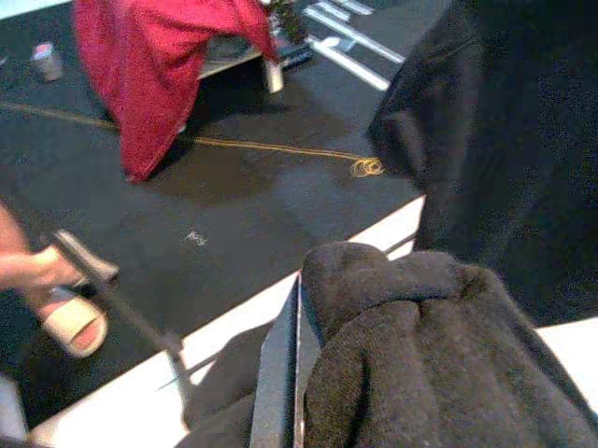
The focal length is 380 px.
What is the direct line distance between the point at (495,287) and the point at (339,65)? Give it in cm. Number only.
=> 170.3
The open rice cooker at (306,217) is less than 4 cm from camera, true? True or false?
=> no open rice cooker in this image
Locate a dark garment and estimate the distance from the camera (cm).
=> (420,365), 6.4 cm
